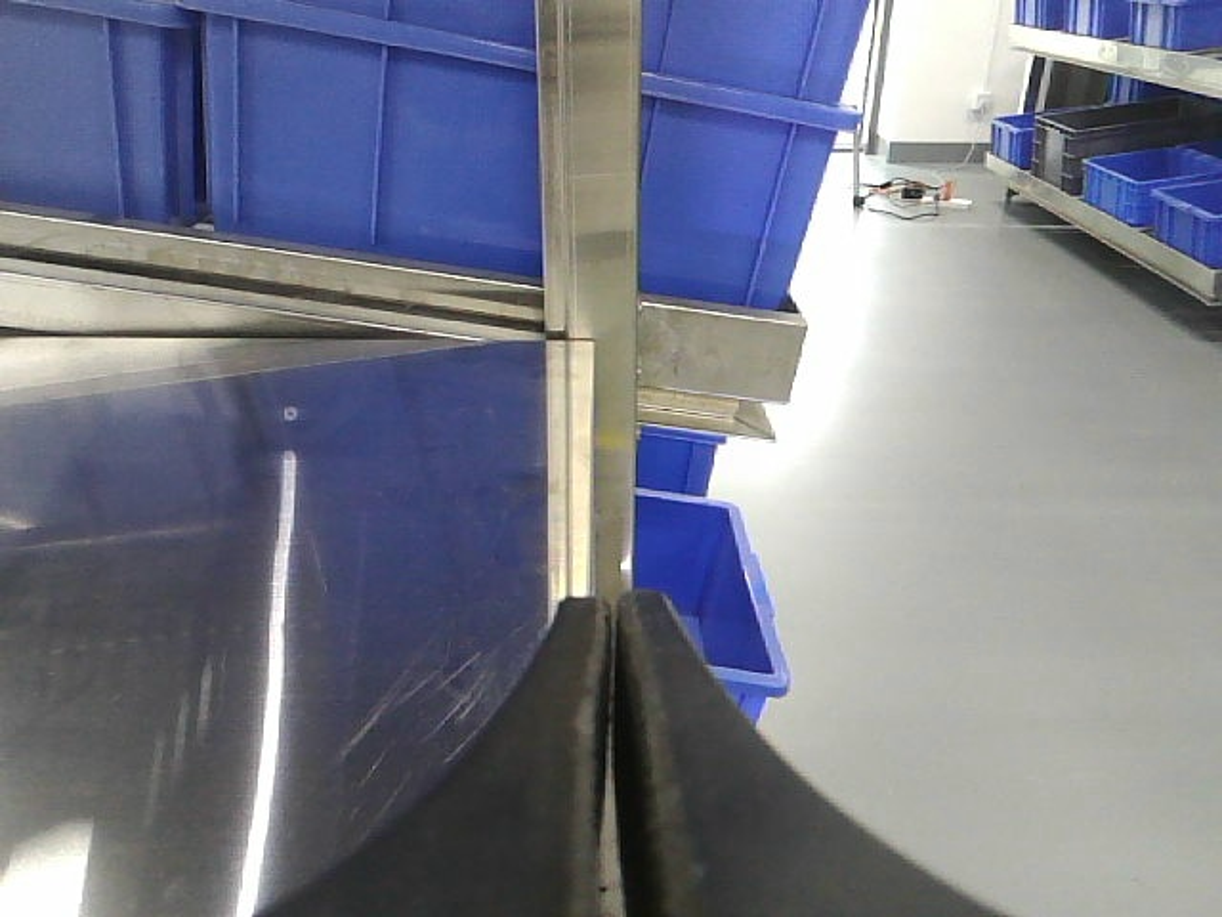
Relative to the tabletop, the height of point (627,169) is 115 millimetres.
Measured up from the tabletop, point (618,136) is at 136 millimetres.
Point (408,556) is 0 millimetres above the tabletop.
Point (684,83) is 158 millimetres above the tabletop.
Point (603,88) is 163 millimetres above the tabletop.
